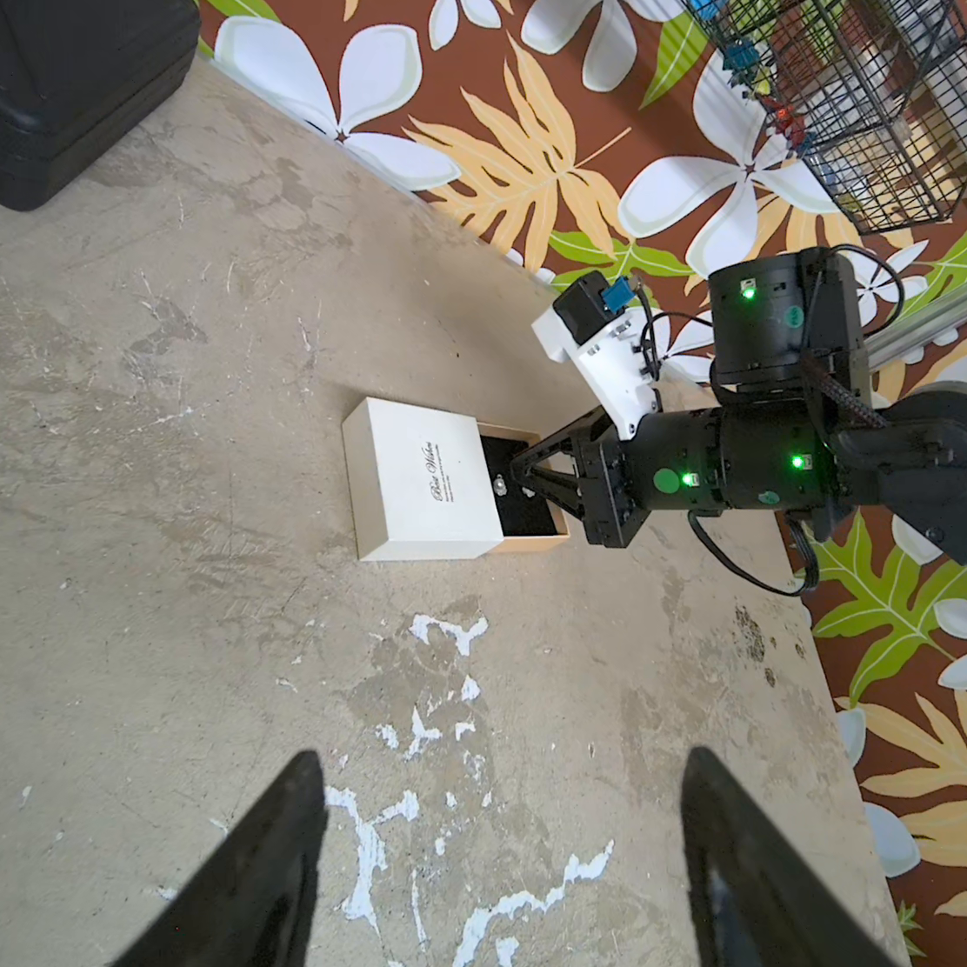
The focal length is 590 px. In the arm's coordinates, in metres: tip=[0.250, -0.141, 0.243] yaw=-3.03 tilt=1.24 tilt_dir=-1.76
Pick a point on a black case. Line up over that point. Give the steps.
Black case: pixel (10, 51)
Going straight down, the gripper lands at: (137, 874)
Offset right in the picture ~ -0.178 m
Offset up in the picture ~ 0.296 m
Picture right, in the arm's axes = (cos(yaw), sin(yaw)) = (cos(-3.03), sin(-3.03)) = (-0.994, -0.111)
Picture up, in the arm's axes = (-sin(yaw), cos(yaw)) = (0.111, -0.994)
Move = offset right * picture right + offset up * picture up = -0.178 * (-0.994, -0.111) + 0.296 * (0.111, -0.994) = (0.210, -0.274) m
Goal = tip + move = (0.250, -0.141) + (0.210, -0.274) = (0.460, -0.415) m
Length of the move = sqrt(0.210**2 + (-0.274)**2) = 0.345 m
Lined up already (within 0.02 m)? 0.345 >= 0.02, so no
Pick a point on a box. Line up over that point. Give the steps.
Box: pixel (423, 496)
Going straight down, the gripper lands at: (137, 874)
Offset right in the picture ~ 0.088 m
Offset up in the picture ~ 0.186 m
Picture right, in the arm's axes = (cos(yaw), sin(yaw)) = (cos(-3.03), sin(-3.03)) = (-0.994, -0.111)
Picture up, in the arm's axes = (-sin(yaw), cos(yaw)) = (0.111, -0.994)
Move = offset right * picture right + offset up * picture up = 0.088 * (-0.994, -0.111) + 0.186 * (0.111, -0.994) = (-0.067, -0.195) m
Goal = tip + move = (0.250, -0.141) + (-0.067, -0.195) = (0.183, -0.336) m
Length of the move = sqrt((-0.067)**2 + (-0.195)**2) = 0.206 m
Lined up already (within 0.02 m)? 0.206 >= 0.02, so no
